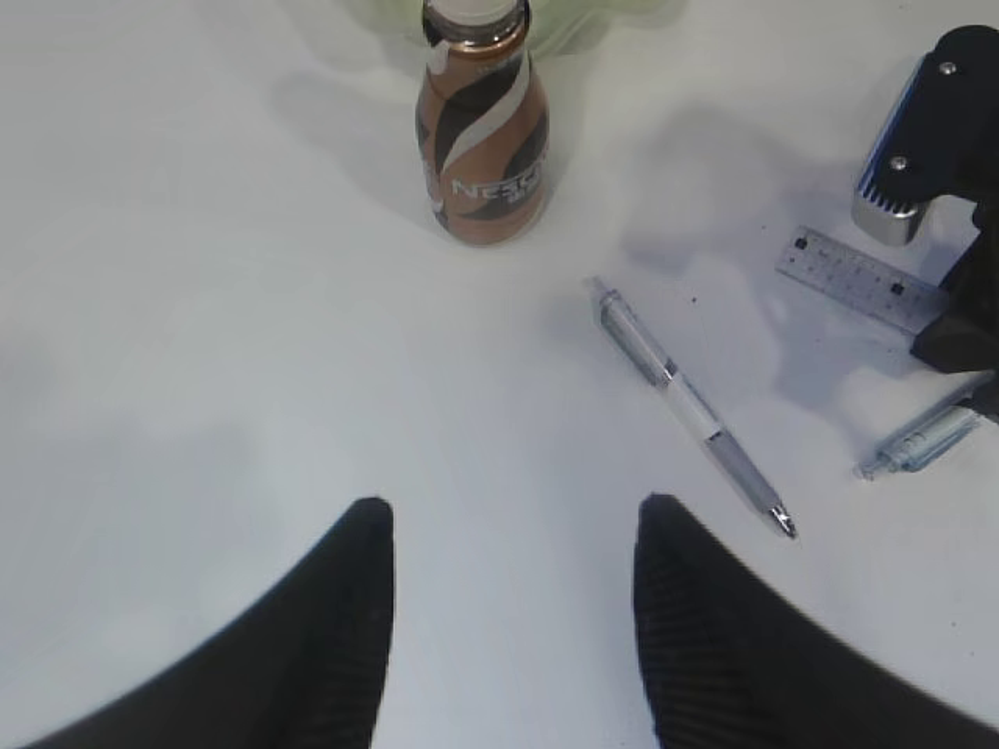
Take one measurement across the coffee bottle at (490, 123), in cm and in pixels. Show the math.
True span ≈ 5.4 cm
Edge pixels: (415, 123), (548, 123)
Apparent span = 548 − 415 = 133 px
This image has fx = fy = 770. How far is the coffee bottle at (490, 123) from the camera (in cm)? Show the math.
Depth = focal length × true span ÷ apparent span = 770 × 5.4 ÷ 133 = 31.3 cm
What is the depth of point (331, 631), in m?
0.083
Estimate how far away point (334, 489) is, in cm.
35.3
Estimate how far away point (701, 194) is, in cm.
39.7
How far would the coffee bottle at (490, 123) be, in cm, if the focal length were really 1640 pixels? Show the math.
Depth = focal length × true span ÷ apparent span = 1640 × 5.4 ÷ 133 = 66.6 cm
